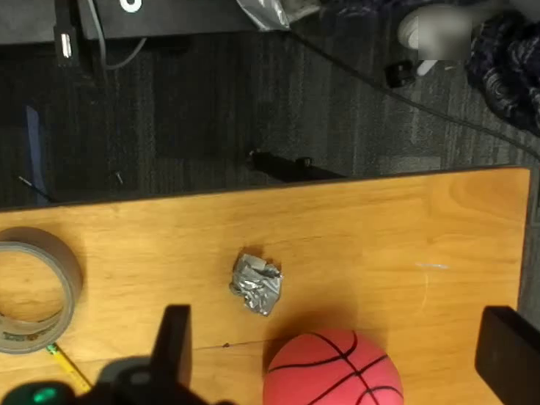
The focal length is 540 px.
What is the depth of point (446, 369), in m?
0.543
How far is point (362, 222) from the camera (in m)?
0.481
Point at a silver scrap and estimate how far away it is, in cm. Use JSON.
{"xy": [257, 276], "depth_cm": 46.7}
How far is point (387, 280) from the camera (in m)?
0.499
